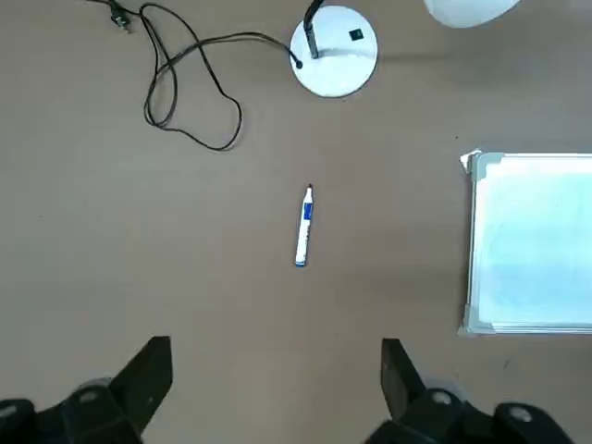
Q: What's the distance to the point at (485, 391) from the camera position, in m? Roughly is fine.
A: 0.61 m
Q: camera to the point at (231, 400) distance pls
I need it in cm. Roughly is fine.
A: 63 cm
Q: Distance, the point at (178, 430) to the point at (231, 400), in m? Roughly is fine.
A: 0.11 m
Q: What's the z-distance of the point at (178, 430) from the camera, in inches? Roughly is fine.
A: 25 in
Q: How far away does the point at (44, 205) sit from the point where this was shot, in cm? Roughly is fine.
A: 62 cm
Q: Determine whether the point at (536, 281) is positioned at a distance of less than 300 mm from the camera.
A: no
